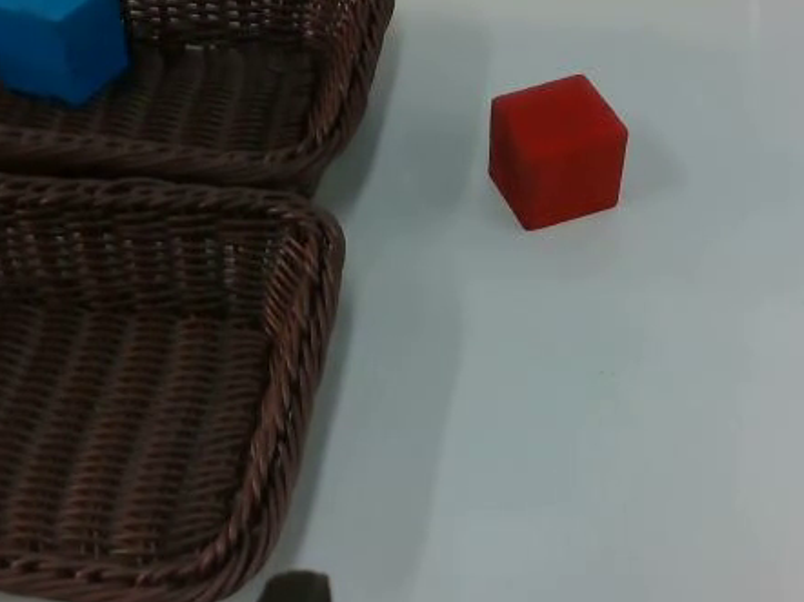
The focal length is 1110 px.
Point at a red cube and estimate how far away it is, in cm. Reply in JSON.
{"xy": [557, 135], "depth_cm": 51.4}
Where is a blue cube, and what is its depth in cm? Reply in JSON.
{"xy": [57, 31], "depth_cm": 56.0}
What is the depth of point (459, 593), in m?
0.418
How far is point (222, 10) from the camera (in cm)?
62.0
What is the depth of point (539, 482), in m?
0.447
